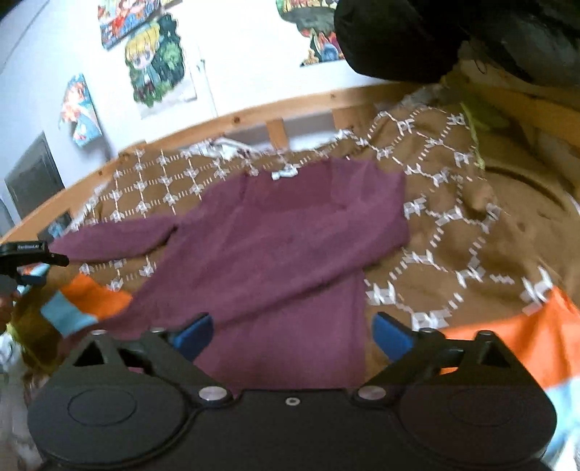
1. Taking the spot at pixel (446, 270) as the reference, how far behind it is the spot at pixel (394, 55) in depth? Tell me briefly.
0.120 m behind.
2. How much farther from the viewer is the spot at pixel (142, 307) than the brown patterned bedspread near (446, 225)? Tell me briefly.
It's 0.064 m deeper.
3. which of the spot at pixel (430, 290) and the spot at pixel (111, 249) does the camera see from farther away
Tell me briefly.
The spot at pixel (111, 249) lies farther out.
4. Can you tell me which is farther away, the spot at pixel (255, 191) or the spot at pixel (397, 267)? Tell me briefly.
The spot at pixel (255, 191) is further.
